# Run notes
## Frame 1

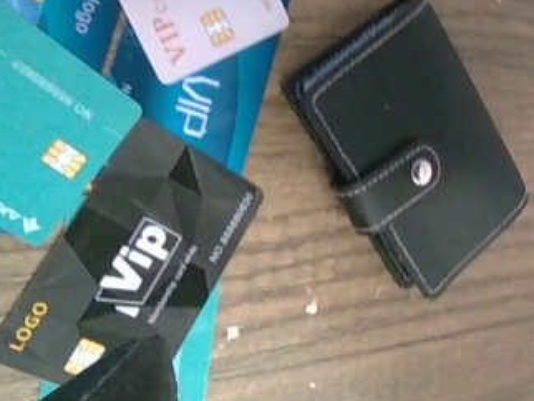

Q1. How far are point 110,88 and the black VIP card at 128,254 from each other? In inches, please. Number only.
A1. 2.1

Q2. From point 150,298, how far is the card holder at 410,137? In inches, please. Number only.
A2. 4.3

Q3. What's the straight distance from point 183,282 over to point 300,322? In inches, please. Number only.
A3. 2.0

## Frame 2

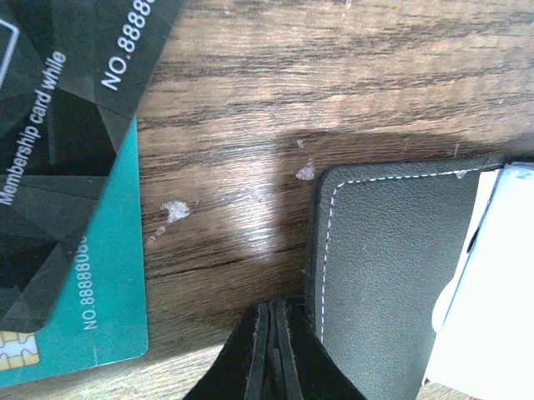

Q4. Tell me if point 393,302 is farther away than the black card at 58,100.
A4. Yes.

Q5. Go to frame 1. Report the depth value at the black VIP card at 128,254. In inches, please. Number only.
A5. 8.9

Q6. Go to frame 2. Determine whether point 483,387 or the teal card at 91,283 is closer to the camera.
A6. teal card at 91,283

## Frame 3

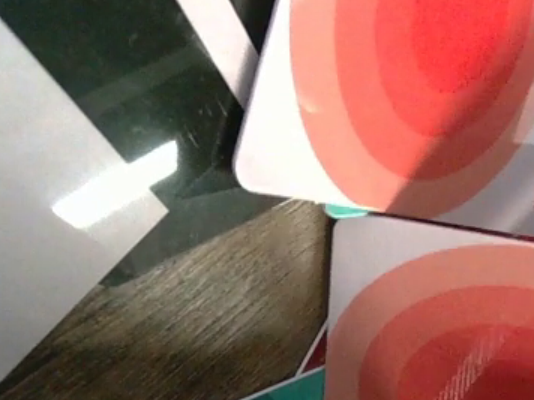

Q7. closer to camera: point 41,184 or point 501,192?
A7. point 41,184

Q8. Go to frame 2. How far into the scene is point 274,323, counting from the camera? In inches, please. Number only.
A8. 3.2

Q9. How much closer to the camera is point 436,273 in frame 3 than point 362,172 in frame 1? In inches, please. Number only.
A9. 6.3

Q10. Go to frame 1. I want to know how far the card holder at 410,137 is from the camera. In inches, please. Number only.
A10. 9.7

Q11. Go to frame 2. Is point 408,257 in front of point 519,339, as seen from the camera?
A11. Yes.

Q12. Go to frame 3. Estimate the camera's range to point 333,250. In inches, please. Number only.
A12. 3.2

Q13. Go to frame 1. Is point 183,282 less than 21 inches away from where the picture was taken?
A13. Yes.

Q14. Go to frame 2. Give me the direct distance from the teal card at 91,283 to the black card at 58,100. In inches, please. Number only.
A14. 1.5

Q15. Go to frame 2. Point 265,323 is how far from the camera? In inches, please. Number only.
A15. 3.1

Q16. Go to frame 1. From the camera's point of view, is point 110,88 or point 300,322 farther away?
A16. point 300,322

